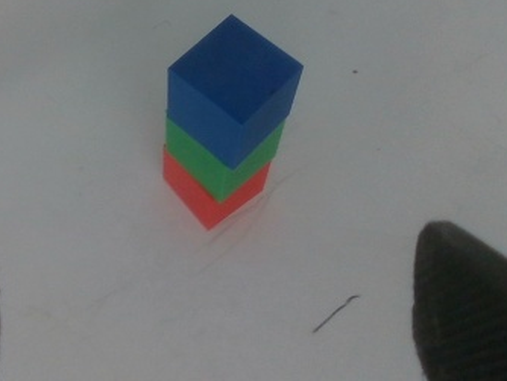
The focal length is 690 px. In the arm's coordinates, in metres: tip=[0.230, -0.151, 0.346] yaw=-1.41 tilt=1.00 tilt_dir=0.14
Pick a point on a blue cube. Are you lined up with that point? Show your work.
Blue cube: pixel (233, 88)
Where the gripper would land if it went straight down: below the picture
Error right in the picture ≈ 0.020 m
Error up in the picture ≈ 0.161 m
Picture right, in the arm's axes = (cos(yaw), sin(yaw)) = (cos(-1.41), sin(-1.41)) = (0.160, -0.987)
Picture up, in the arm's axes = (-sin(yaw), cos(yaw)) = (0.987, 0.160)
Move = error right × picture right + error up × picture up = 0.020 × (0.160, -0.987) + 0.161 × (0.987, 0.160) = (0.162, 0.006) m
New position = tip + move = (0.230, -0.151) + (0.162, 0.006) = (0.392, -0.145) m
Distance to move = √(0.162² + 0.006²) = 0.162 m
Lined up (within 0.02 m)? 0.162 ≥ 0.02, so no
